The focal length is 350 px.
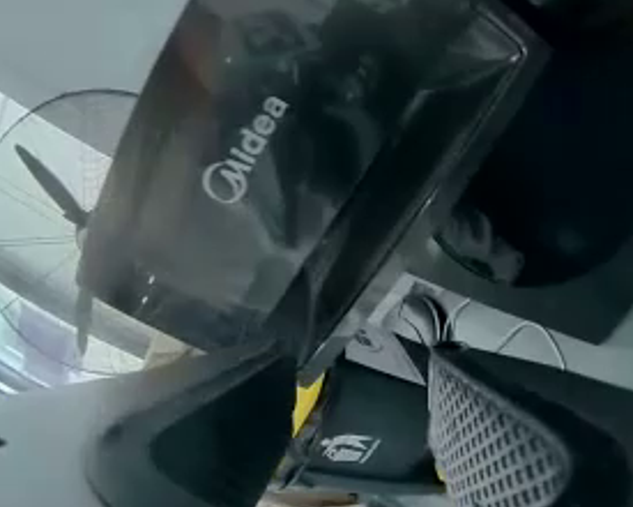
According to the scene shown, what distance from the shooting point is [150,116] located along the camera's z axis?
0.375ft

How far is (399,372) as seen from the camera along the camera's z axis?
0.733 m

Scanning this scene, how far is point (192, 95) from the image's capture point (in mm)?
111

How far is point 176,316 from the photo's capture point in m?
0.160

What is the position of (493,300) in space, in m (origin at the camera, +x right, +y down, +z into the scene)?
(0.270, 0.082, 0.507)

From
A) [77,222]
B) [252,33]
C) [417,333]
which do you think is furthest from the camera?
[417,333]

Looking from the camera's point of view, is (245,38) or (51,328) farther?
(51,328)

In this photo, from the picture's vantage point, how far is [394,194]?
0.456 ft

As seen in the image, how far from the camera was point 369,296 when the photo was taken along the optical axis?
0.542 feet

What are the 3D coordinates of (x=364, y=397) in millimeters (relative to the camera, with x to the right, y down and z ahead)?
(86, 273, 655)

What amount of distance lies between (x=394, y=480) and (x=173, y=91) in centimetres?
92.4

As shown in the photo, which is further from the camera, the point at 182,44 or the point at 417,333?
the point at 417,333

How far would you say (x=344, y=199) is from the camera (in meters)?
0.137

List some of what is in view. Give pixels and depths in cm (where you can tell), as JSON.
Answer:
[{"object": "tinted panel marked Midea", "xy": [291, 171], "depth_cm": 12.9}, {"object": "machine", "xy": [544, 102]}]

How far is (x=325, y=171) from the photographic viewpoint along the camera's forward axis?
13.0cm

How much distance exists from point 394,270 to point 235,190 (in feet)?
0.260

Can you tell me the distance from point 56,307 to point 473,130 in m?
1.113

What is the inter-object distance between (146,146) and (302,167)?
0.059 metres
